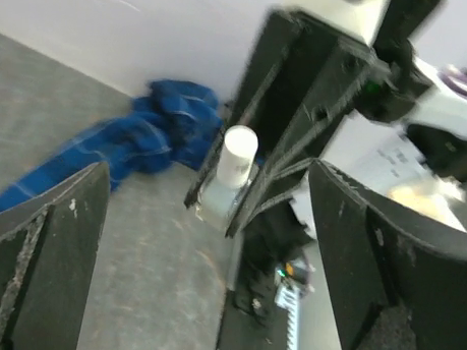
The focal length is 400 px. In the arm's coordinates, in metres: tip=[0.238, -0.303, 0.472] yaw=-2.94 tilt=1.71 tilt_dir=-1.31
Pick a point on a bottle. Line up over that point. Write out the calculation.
Bottle: at (220, 193)
Where the gripper would land: below the picture
Error right in the picture ≈ 0.024 m
Error up in the picture ≈ 0.028 m
Picture right, in the arm's axes = (cos(yaw), sin(yaw)) = (cos(-2.94), sin(-2.94)) = (-0.980, -0.200)
Picture up, in the arm's axes = (-sin(yaw), cos(yaw)) = (0.200, -0.980)
Move = error right × picture right + error up × picture up = 0.024 × (-0.980, -0.200) + 0.028 × (0.200, -0.980) = (-0.018, -0.032) m
Target = tip + move = (0.238, -0.303) + (-0.018, -0.032) = (0.220, -0.335) m
Length of the move = √((-0.018)² + (-0.032)²) = 0.037 m
Already lined up (within 0.02 m)? 0.037 ≥ 0.02, so no
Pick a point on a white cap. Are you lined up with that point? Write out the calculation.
White cap: at (238, 152)
Where the gripper would land: below the picture
Error right in the picture ≈ 0.018 m
Error up in the picture ≈ 0.025 m
Picture right, in the arm's axes = (cos(yaw), sin(yaw)) = (cos(-2.94), sin(-2.94)) = (-0.980, -0.200)
Picture up, in the arm's axes = (-sin(yaw), cos(yaw)) = (0.200, -0.980)
Move = error right × picture right + error up × picture up = 0.018 × (-0.980, -0.200) + 0.025 × (0.200, -0.980) = (-0.013, -0.028) m
Target = tip + move = (0.238, -0.303) + (-0.013, -0.028) = (0.225, -0.331) m
Length of the move = √((-0.013)² + (-0.028)²) = 0.031 m
Lined up (within 0.02 m)? 0.031 ≥ 0.02, so no
